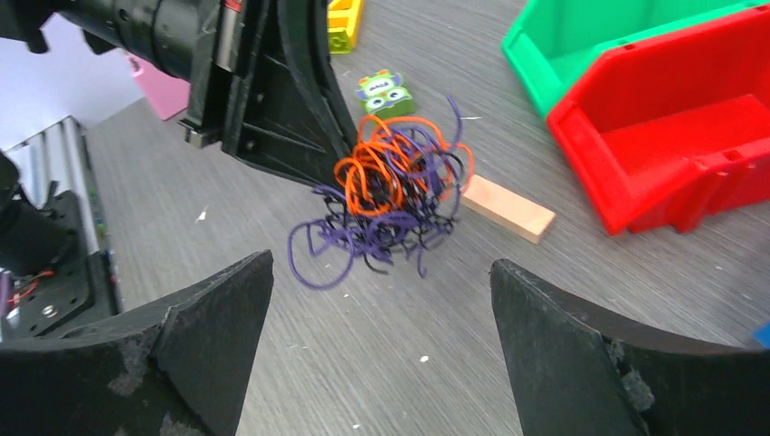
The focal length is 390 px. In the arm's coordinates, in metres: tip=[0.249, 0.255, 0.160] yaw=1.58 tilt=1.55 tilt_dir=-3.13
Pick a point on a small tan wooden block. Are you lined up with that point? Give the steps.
Small tan wooden block: at (507, 209)
Where the gripper would land if lowered straight down: (434, 376)
Offset right in the picture ≈ 0.068 m
Offset up in the picture ≈ 0.116 m
Picture right, in the arm's axes = (cos(yaw), sin(yaw)) = (cos(1.58), sin(1.58)) = (-0.009, 1.000)
Picture up, in the arm's axes = (-sin(yaw), cos(yaw)) = (-1.000, -0.009)
Move = offset right * picture right + offset up * picture up = 0.068 * (-0.009, 1.000) + 0.116 * (-1.000, -0.009) = (-0.117, 0.067) m
Goal = tip + move = (0.249, 0.255) + (-0.117, 0.067) = (0.132, 0.322) m
Distance to move = sqrt((-0.117)^2 + 0.067^2) = 0.135 m
Lined up (within 0.02 m)? 0.135 >= 0.02, so no
